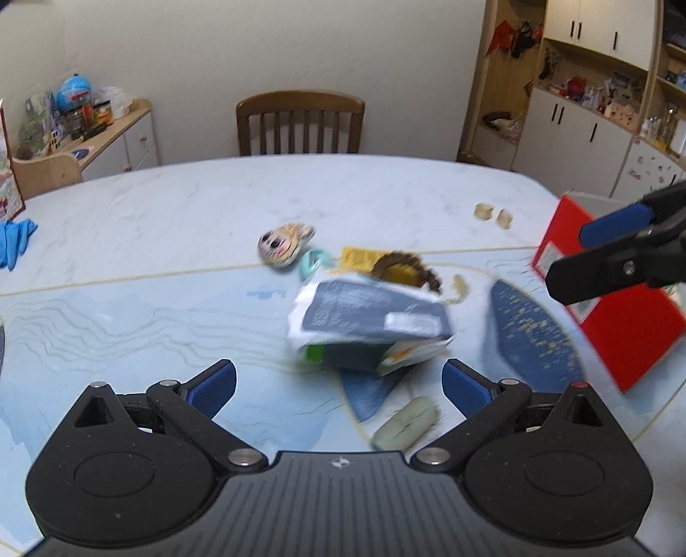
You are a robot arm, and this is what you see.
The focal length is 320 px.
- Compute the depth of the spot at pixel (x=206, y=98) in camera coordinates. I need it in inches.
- Around 37.0 inches.
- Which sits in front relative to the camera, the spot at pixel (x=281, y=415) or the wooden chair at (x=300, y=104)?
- The spot at pixel (x=281, y=415).
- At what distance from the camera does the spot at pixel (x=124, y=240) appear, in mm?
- Around 337 millimetres.
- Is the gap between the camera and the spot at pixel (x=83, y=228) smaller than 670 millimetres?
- Yes.
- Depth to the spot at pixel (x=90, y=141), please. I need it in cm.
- Around 59.5 centimetres.
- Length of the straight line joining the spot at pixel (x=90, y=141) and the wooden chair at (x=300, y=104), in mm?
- Around 701 millimetres.
